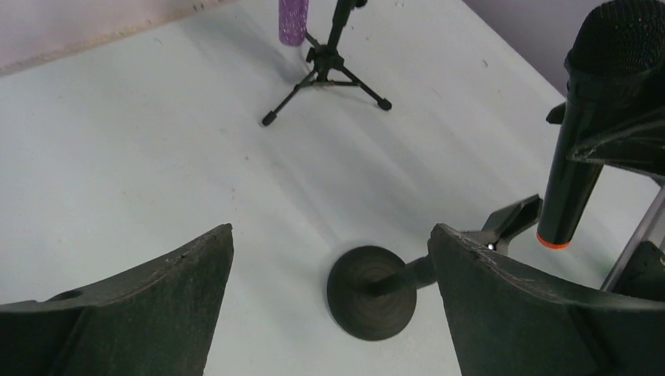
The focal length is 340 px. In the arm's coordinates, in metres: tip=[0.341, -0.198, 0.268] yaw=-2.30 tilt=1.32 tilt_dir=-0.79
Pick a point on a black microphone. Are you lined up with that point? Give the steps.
Black microphone: pixel (617, 52)
Going straight down, the gripper lands at: (282, 302)
Error right in the image ~ 0.174 m
Error up in the image ~ 0.117 m
Image right, in the arm's axes = (cos(yaw), sin(yaw)) = (cos(-2.30), sin(-2.30)) = (-0.666, -0.746)
Image up, in the arm's axes = (-sin(yaw), cos(yaw)) = (0.746, -0.666)
Move = error right * image right + error up * image up = 0.174 * (-0.666, -0.746) + 0.117 * (0.746, -0.666) = (-0.029, -0.208) m
Goal = tip + move = (0.341, -0.198) + (-0.029, -0.208) = (0.312, -0.406) m
Distance to move = sqrt((-0.029)**2 + (-0.208)**2) = 0.210 m
Lined up (within 0.02 m)? 0.210 >= 0.02, so no
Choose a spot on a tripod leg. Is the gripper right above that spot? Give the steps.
Tripod leg: pixel (306, 82)
Going straight down, the gripper lands at: (282, 302)
Error right in the image ~ 0.013 m
Error up in the image ~ 0.299 m
Image right, in the arm's axes = (cos(yaw), sin(yaw)) = (cos(-2.30), sin(-2.30)) = (-0.666, -0.746)
Image up, in the arm's axes = (-sin(yaw), cos(yaw)) = (0.746, -0.666)
Move = error right * image right + error up * image up = 0.013 * (-0.666, -0.746) + 0.299 * (0.746, -0.666) = (0.214, -0.209) m
Goal = tip + move = (0.341, -0.198) + (0.214, -0.209) = (0.555, -0.407) m
Distance to move = sqrt(0.214**2 + (-0.209)**2) = 0.299 m
Lined up (within 0.02 m)? 0.299 >= 0.02, so no
